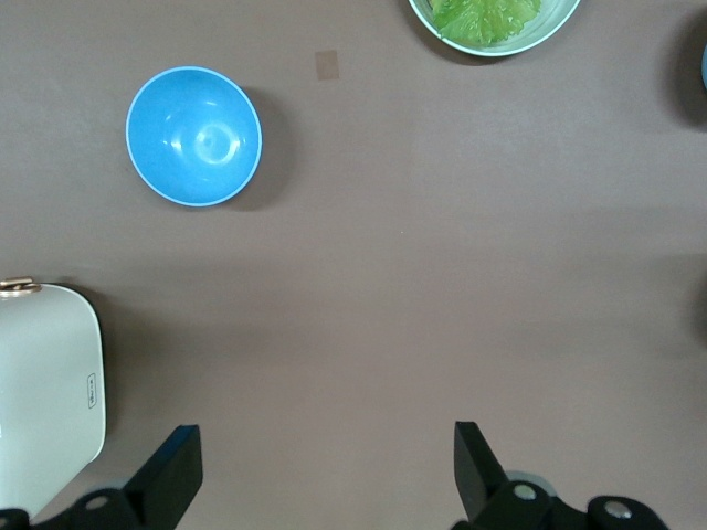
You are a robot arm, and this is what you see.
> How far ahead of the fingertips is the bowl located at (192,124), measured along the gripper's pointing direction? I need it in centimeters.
31.5 cm
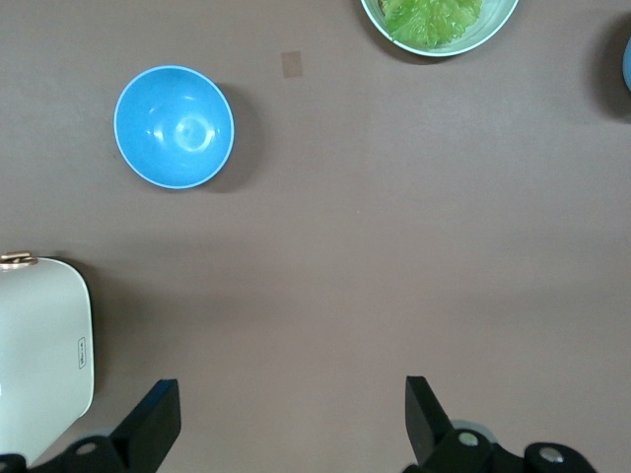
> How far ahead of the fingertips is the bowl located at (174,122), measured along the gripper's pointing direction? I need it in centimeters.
32.0 cm
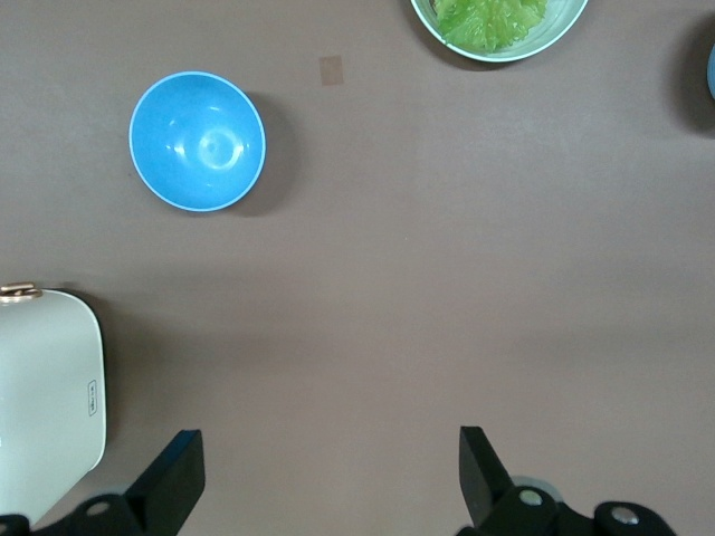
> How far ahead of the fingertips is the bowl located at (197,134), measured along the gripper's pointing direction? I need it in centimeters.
31.9 cm
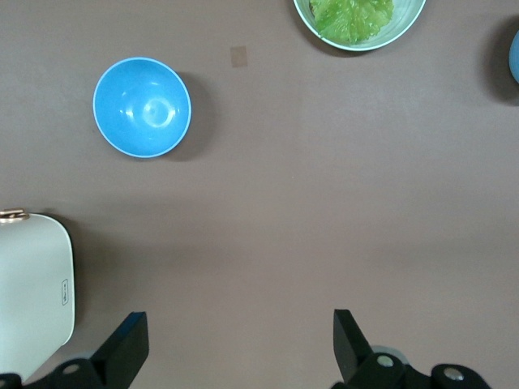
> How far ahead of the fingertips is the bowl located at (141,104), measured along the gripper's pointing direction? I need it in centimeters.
32.3 cm
